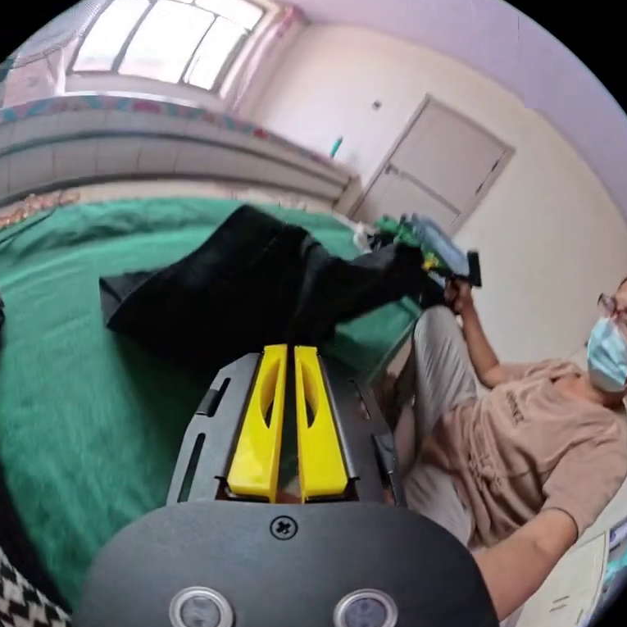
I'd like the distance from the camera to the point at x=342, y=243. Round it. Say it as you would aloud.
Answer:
one hundred ten centimetres
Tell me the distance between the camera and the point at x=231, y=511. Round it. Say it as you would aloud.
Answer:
four centimetres
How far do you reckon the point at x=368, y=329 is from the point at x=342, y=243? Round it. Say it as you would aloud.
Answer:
sixty-two centimetres
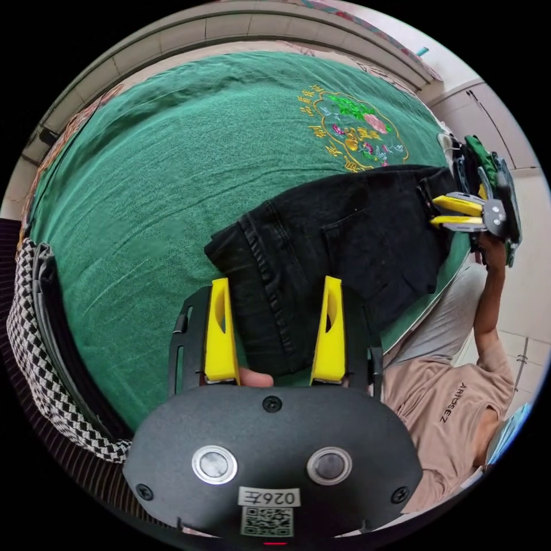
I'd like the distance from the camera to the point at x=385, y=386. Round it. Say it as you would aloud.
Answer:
thirty-six centimetres
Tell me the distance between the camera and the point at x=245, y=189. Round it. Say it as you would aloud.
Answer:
nineteen centimetres
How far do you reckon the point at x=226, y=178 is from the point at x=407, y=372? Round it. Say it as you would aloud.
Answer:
sixty-five centimetres
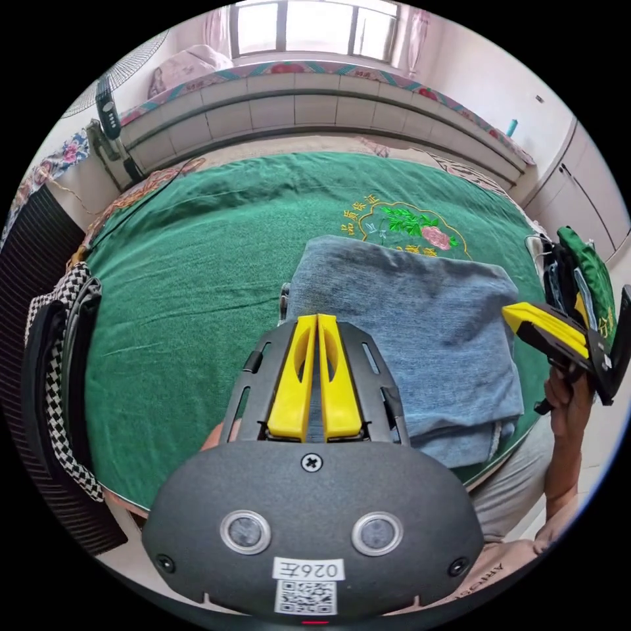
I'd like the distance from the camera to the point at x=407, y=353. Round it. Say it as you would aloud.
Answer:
twenty-two centimetres
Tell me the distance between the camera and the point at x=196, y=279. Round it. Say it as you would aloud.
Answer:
twenty-six centimetres
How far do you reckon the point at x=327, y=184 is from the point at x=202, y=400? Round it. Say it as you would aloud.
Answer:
forty-eight centimetres
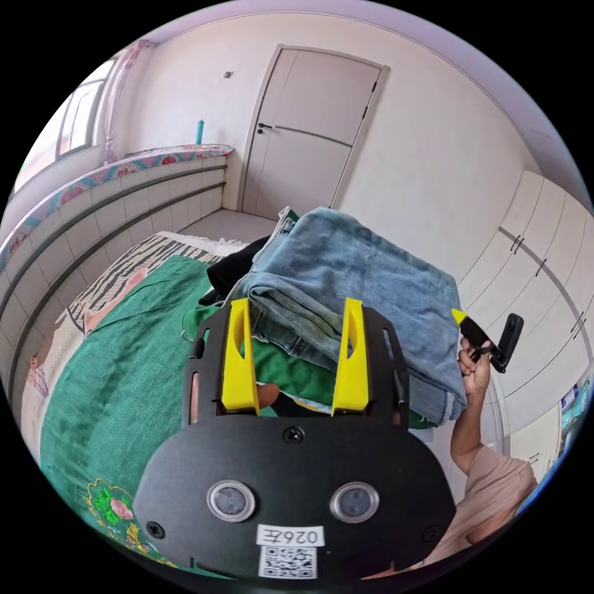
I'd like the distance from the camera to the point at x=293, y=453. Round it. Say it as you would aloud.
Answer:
four centimetres
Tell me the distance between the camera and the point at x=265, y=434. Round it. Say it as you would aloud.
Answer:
five centimetres
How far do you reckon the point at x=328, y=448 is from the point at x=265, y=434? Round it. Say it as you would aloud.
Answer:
two centimetres
